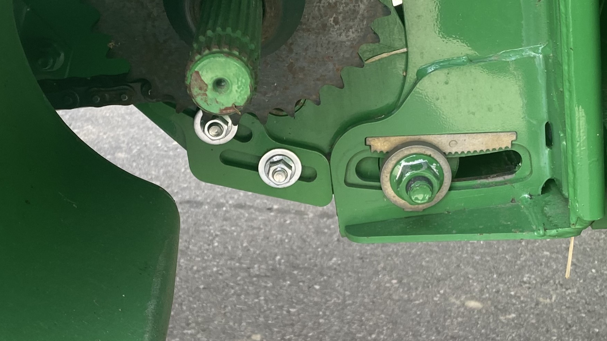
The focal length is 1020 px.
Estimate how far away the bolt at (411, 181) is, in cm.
80.1
